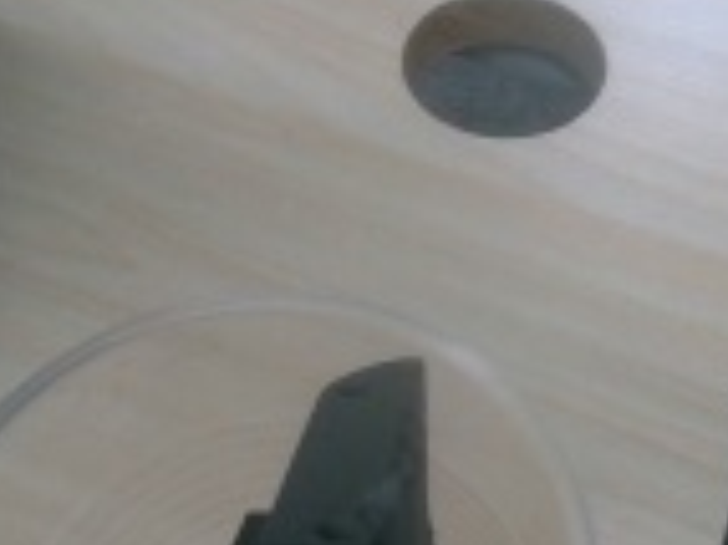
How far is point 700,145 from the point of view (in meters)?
0.260

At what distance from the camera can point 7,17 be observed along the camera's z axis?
299mm

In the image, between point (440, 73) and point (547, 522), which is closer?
point (547, 522)

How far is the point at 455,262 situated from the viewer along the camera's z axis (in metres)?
0.245

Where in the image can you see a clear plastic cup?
(17, 501)

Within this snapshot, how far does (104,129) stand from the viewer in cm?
27.4

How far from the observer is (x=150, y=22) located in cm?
29.4

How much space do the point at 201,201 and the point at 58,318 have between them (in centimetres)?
4.1

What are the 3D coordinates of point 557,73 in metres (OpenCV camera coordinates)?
(0.050, -0.050, 0.284)

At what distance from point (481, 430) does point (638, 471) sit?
33 mm

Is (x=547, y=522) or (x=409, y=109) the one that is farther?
(x=409, y=109)

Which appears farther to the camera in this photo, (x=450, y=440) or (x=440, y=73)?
(x=440, y=73)

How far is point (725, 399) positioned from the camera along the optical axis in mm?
220

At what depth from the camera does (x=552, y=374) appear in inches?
8.94

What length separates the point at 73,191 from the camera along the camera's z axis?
264 millimetres

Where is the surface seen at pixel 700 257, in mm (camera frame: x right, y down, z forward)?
(75, -3, 241)

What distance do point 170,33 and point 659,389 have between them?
6.05 inches
